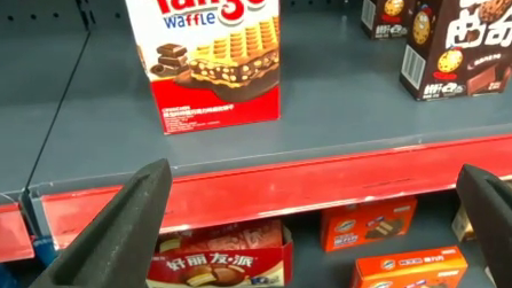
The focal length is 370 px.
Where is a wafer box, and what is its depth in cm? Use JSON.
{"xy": [415, 277], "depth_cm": 56.8}
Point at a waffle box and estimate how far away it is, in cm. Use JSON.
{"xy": [204, 20], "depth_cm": 26.7}
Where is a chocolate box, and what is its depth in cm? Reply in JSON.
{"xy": [473, 13], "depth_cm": 28.6}
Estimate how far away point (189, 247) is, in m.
0.57
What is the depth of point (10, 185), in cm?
26.4
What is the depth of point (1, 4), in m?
0.42
